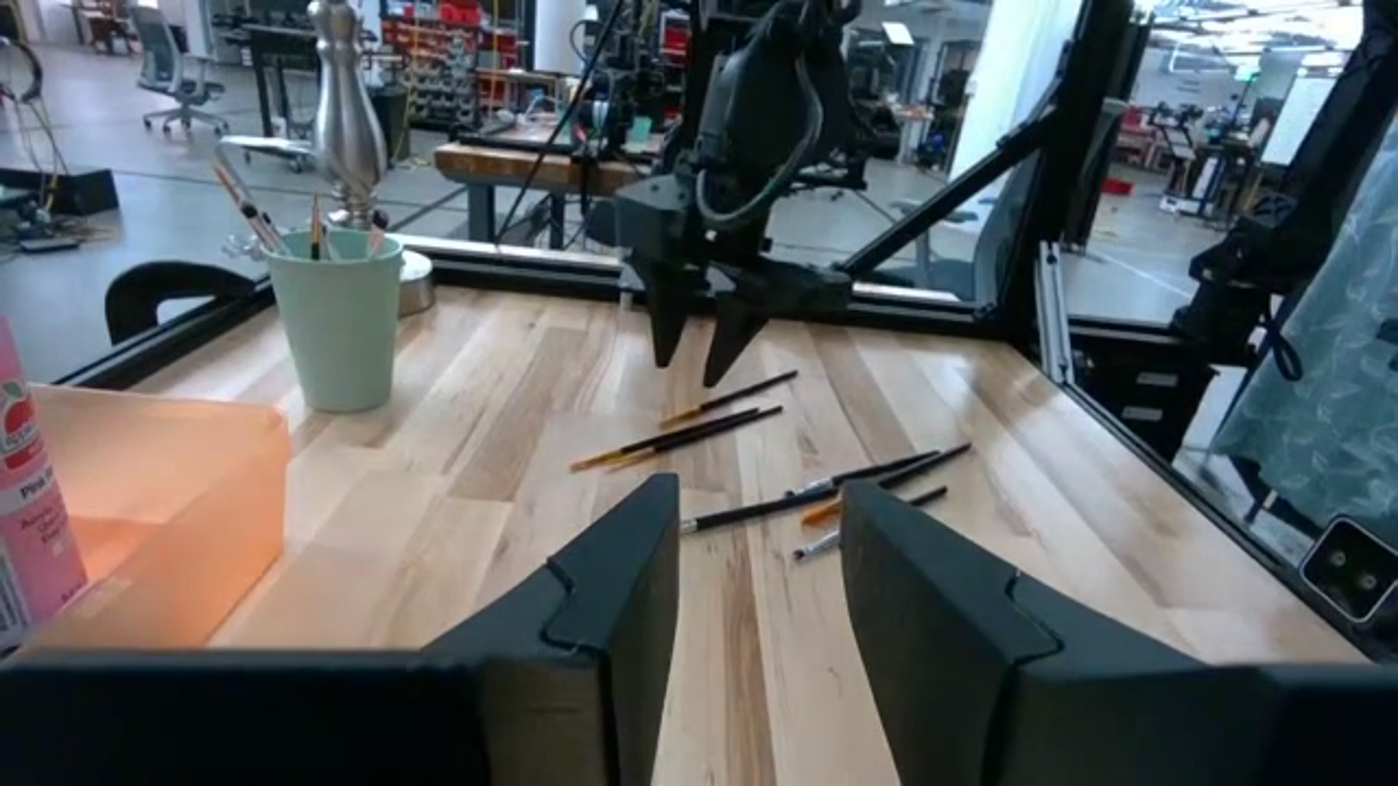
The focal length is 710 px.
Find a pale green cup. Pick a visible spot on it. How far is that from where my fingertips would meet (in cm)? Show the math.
Where the fingertips would meet: pixel (769, 526), depth ≈ 11.0 cm
Pale green cup: pixel (337, 295), depth ≈ 43.5 cm
Forward = object depth − fingertip depth = 43.5 − 11.0 = 32.5 cm
Right of the fingertips ≈ -23.7 cm
Down from the fingertips ≈ -8.5 cm
Straight-line distance = √(forward² + right² + down²) = √(32.5² + (-23.7)² + (-8.5)²) = 41.1 cm
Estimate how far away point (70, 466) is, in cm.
34.5
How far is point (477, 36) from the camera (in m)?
3.814
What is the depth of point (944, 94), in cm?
415.1
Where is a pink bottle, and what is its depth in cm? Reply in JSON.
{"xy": [40, 560], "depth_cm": 26.0}
